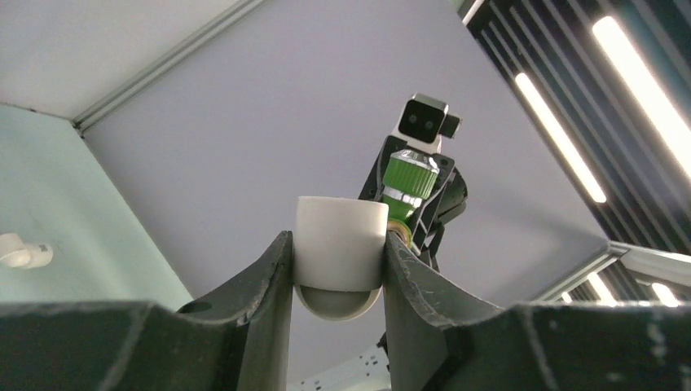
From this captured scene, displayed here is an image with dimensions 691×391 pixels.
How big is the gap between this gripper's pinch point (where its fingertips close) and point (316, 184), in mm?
753

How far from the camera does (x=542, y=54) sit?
7.627 feet

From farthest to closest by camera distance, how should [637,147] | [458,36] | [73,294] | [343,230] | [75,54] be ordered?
[637,147], [458,36], [75,54], [73,294], [343,230]

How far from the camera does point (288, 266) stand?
0.340 feet

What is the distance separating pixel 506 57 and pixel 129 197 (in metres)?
2.780

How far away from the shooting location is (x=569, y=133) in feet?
8.439

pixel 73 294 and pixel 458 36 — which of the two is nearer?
pixel 73 294

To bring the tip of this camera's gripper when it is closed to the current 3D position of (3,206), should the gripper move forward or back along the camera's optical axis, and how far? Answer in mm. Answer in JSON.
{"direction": "forward", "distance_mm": 382}

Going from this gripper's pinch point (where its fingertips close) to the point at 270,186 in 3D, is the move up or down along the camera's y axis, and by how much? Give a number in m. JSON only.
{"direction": "up", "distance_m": 0.042}

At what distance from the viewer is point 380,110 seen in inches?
35.01

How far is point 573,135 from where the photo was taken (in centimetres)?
255.4

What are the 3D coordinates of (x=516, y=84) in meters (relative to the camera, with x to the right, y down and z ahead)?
(1.334, -0.889, 2.762)

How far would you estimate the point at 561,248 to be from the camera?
0.889m

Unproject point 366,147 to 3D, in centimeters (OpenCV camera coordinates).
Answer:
(4.6, -12.3, 89.3)

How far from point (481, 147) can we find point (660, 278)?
447 mm

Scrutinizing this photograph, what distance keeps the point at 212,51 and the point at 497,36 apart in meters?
2.451

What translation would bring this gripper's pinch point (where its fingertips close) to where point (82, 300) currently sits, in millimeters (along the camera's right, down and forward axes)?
(-420, 148, 402)

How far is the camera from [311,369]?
91.3cm

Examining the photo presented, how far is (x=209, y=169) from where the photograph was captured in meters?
0.899

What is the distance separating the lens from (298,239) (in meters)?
0.121

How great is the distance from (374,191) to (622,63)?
217.0 cm

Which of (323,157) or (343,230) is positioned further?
(323,157)

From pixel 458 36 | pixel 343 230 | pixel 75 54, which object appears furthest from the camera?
pixel 458 36

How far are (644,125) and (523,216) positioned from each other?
1689 millimetres

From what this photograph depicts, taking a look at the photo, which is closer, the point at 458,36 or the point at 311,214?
the point at 311,214

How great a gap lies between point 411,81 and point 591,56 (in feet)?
5.747

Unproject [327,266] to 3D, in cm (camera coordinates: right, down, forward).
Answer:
(-0.7, 2.3, 11.5)
